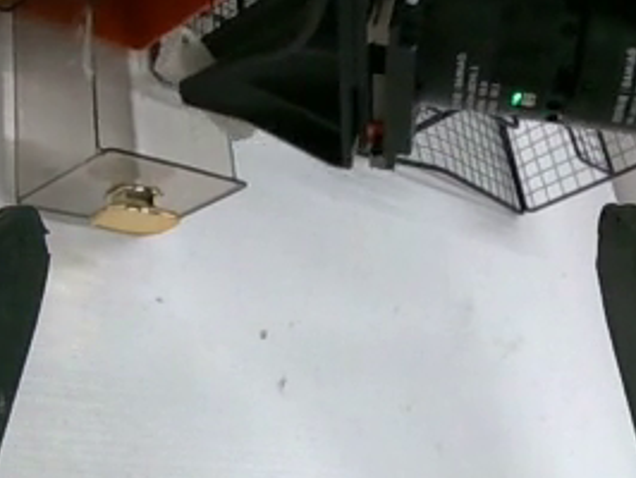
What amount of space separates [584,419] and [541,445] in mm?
86

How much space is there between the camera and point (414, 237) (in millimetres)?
657

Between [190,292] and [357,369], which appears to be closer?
[190,292]

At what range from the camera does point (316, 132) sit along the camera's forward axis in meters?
0.37

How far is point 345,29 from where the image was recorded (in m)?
0.31

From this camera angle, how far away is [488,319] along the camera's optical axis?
2.288 ft

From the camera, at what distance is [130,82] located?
494mm

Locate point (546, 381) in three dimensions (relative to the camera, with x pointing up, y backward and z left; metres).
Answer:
(-0.108, -0.733, -0.176)

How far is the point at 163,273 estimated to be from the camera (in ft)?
1.54

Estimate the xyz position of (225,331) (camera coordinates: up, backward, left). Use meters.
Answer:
(-0.046, -0.490, 0.047)

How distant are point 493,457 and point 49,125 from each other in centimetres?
38.2

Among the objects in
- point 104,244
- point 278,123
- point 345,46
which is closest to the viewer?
point 345,46

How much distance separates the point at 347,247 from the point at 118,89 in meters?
0.18

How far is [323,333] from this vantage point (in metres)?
0.55

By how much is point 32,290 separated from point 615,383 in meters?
0.75

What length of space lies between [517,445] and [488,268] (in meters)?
0.13

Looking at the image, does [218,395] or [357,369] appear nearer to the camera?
[218,395]

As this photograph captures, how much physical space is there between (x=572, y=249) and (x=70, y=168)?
0.58m

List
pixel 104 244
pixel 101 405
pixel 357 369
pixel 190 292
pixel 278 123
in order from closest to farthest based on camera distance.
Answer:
pixel 278 123 < pixel 101 405 < pixel 104 244 < pixel 190 292 < pixel 357 369

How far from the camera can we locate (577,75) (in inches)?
12.25

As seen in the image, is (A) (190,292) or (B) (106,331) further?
(A) (190,292)

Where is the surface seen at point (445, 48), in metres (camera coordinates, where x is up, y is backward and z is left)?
(0.065, -0.316, -0.044)

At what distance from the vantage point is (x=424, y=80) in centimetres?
32.4
